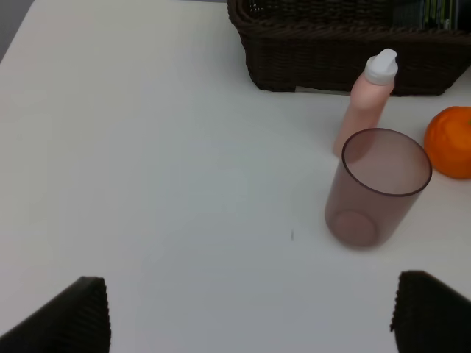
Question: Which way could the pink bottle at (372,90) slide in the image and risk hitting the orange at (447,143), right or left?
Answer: Right

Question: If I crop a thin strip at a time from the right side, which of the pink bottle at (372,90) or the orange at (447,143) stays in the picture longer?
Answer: The pink bottle

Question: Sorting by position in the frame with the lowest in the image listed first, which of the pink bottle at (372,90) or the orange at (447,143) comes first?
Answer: The orange

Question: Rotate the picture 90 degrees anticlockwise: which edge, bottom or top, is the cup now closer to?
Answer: Top

